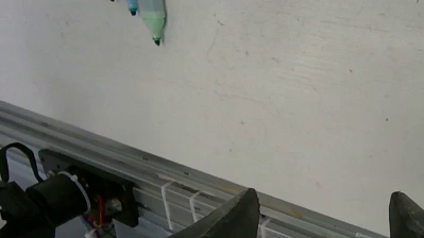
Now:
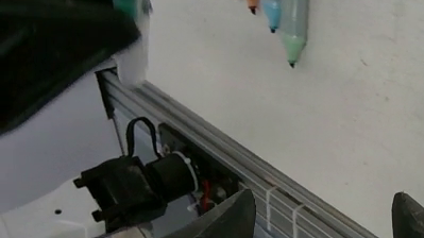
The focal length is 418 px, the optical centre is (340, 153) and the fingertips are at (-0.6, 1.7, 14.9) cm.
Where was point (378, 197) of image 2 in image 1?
[262, 154]
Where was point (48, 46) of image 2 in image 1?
out of view
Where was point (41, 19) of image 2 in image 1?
out of view
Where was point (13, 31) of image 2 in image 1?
out of view
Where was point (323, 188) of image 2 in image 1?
[211, 163]
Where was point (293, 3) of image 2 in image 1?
out of view
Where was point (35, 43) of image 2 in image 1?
out of view
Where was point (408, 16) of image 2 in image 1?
out of view
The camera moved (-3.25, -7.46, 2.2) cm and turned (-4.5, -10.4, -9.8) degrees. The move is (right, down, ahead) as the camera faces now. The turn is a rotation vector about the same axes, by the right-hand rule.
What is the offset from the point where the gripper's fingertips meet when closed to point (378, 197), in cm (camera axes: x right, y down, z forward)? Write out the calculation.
Same point in image 1: (262, 154)
Lens distortion: small
With the camera's turn undone = (262, 154) rotated by (4.5, 10.4, 9.8) degrees = (342, 115)
Parallax in y = 115 - 197 = -82 px
Pixels from centre = 115 - 153 = -38 px
Depth = (focal length * move down - pixels from centre * move ahead) / parallax = (418 * (-7.46) - (-38) * 2.2) / (-82) = (-3118.28 - (-83.6)) / (-82) = -3034.68 / (-82) = 37.0 cm
Right of the camera = (x - centre x) * depth / focal length = (378 - 340) * 37.0 / 418 = 3.4 cm
Down from the camera = (y - centre y) * depth / focal length = (197 - 153) * 37.0 / 418 = 3.9 cm
Offset = (right, down, depth) - fingertips = (3.4, 3.9, 37.0) - (-0.6, 1.7, 14.9) = (4.0, 2.2, 22.1) cm
Between the fingers? no
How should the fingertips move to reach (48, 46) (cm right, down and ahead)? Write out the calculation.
Same point in image 1: out of view, so can't triangulate
Depth by eye ~ 15.7 cm
Right of the camera ~ -11.1 cm
Down from the camera ~ -4.1 cm
Offset = (right, down, depth) - fingertips = (-11.1, -4.1, 15.7) - (-0.6, 1.7, 14.9) = (-10.5, -5.8, 0.8) cm
Between the fingers? no
